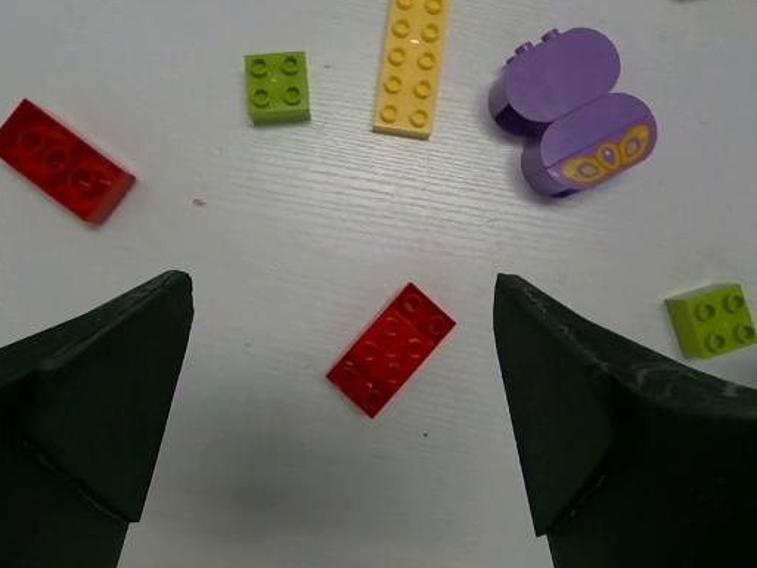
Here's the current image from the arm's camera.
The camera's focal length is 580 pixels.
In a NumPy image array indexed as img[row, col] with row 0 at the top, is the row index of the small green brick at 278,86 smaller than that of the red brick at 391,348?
Yes.
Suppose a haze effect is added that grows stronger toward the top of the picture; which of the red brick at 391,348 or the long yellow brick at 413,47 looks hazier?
The long yellow brick.
